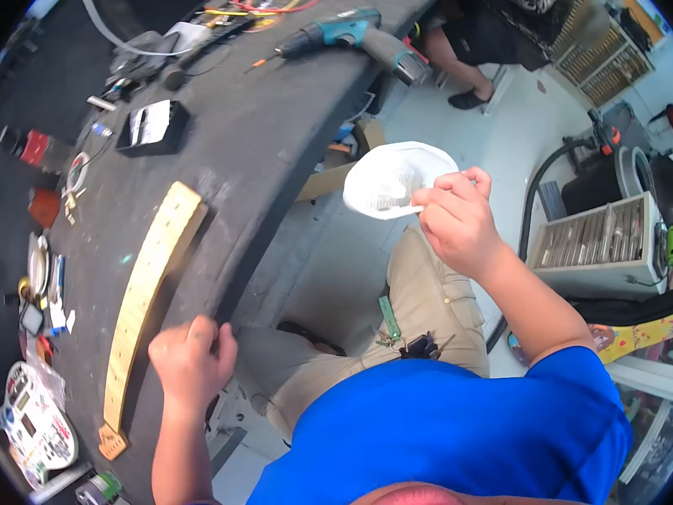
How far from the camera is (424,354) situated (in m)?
0.440

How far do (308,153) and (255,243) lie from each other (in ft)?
0.442

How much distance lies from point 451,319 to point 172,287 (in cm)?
47.2

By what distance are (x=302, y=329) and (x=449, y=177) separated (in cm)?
82.9

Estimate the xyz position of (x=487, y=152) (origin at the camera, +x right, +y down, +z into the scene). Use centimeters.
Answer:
(79.7, -52.9, 112.2)

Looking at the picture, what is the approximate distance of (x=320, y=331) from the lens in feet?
3.333

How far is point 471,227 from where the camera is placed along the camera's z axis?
0.255m

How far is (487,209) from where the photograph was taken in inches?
10.63

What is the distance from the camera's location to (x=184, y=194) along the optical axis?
274 mm

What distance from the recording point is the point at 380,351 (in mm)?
478

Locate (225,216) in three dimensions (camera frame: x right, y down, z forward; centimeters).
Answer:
(-13.9, -4.5, 30.1)

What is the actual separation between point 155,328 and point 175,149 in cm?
26.3

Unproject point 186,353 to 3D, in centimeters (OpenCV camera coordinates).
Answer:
(-16.5, 11.0, 23.2)

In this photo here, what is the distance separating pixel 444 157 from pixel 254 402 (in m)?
0.588

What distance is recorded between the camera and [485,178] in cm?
26.3

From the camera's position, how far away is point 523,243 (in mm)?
1002

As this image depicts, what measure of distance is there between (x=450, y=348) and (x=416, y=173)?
13.02 inches

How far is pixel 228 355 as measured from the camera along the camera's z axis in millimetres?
279
